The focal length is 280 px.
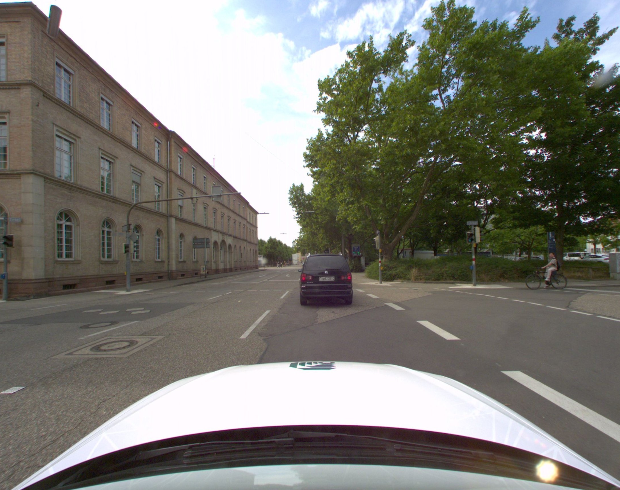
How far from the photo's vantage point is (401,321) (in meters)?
6.56

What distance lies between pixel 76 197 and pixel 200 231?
54.4 ft

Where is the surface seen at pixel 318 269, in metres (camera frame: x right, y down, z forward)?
(0.26, 0.75, 8.40)

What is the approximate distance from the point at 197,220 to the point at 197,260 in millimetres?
4522

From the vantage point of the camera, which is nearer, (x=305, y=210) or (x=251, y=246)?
(x=305, y=210)

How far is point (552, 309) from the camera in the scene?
7627 mm

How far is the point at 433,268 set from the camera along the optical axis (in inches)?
692

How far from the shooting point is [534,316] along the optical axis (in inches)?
268

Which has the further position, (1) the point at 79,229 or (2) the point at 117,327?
(1) the point at 79,229

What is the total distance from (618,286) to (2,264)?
29.6 m

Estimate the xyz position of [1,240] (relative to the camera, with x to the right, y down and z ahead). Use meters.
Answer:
(-13.85, -0.19, 12.36)

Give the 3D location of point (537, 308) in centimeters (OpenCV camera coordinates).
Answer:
(638, 176, 774)

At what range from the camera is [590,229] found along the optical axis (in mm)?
19409

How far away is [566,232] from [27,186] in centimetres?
3200

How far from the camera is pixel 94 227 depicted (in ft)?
55.2

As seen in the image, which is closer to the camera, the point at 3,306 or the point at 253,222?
the point at 3,306

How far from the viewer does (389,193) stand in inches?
668

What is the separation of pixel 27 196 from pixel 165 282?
11151 millimetres

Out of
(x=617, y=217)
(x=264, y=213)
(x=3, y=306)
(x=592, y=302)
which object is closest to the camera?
(x=592, y=302)

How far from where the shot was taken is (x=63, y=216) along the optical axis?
593 inches

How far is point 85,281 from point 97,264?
4.59 feet

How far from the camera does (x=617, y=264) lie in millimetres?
15580

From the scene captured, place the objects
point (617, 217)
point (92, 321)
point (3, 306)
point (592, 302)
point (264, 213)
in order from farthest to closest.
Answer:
point (264, 213), point (617, 217), point (3, 306), point (592, 302), point (92, 321)
